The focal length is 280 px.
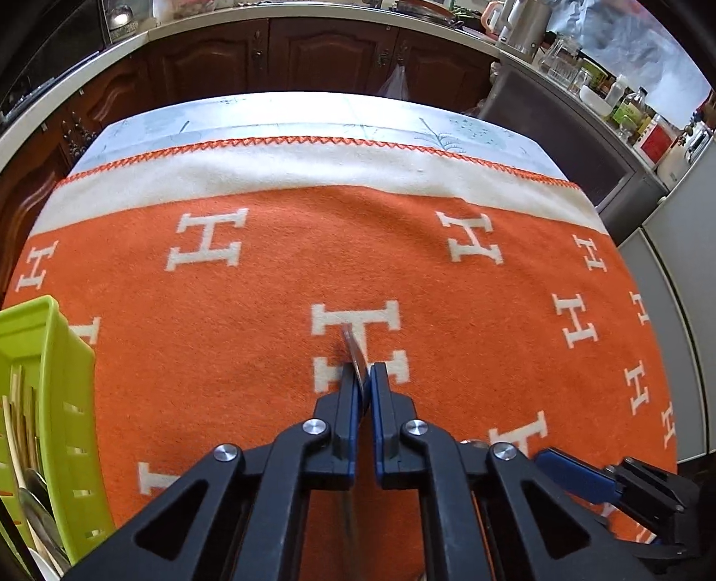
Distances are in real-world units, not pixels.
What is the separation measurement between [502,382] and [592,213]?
1.032 ft

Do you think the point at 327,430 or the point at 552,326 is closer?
the point at 327,430

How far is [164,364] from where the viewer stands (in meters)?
0.11

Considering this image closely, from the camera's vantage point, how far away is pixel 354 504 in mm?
98

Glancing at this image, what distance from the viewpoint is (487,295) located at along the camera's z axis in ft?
0.55

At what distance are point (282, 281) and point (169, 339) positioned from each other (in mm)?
68

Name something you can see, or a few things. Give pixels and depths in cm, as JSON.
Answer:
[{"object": "orange blanket", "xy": [249, 339], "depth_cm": 12.8}]

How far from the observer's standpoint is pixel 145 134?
8.30 inches

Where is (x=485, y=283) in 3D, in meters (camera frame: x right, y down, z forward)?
(0.082, -0.005, 0.171)

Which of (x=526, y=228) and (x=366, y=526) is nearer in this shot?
(x=366, y=526)

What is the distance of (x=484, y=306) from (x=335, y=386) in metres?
0.10

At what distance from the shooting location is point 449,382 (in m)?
0.14

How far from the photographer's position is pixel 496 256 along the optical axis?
18.6 centimetres

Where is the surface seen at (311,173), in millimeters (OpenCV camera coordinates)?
(-34, -85, 192)

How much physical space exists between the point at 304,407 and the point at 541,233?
23.9 centimetres

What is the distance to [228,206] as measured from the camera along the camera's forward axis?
167mm

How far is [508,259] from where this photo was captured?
0.613 ft

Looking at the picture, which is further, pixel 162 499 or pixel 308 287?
pixel 308 287
